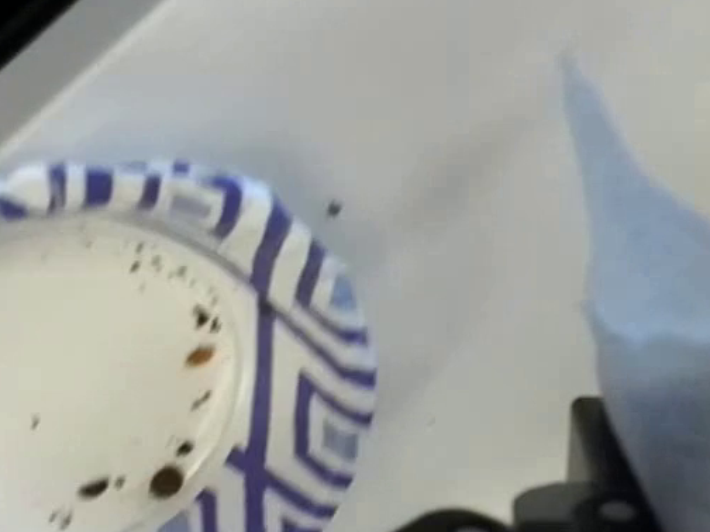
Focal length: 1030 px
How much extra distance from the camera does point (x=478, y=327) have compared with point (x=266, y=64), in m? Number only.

0.076

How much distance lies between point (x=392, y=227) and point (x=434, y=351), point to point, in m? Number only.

0.053

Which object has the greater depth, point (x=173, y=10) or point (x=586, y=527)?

point (x=173, y=10)

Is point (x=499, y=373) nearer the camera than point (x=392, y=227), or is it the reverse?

point (x=392, y=227)

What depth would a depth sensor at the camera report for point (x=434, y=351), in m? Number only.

0.348

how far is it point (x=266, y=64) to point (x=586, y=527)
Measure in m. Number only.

0.184

